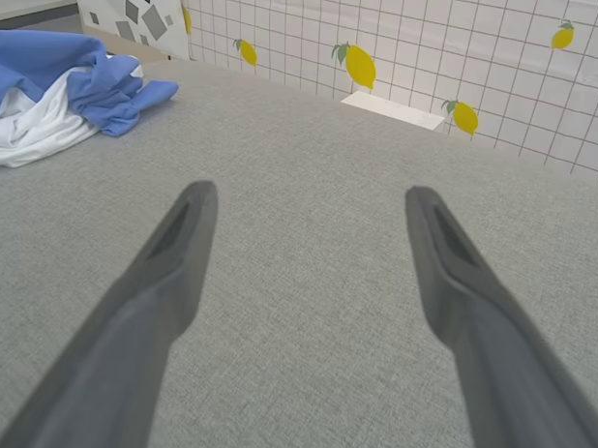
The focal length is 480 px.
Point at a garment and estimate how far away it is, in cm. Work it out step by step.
Position in the image: (23, 90)
Opposite edges: (28, 31), (35, 159)
Size in the image = sqrt((35 - 28)**2 + (159 - 31)**2) = 128 px
Physical size ~ 11.3 cm
Distance = focal length * physical size / size in the image = 480 * 11.3 / 128 = 42.4 cm
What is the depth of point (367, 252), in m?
0.331
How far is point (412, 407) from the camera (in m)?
0.241
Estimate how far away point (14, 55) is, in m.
0.421
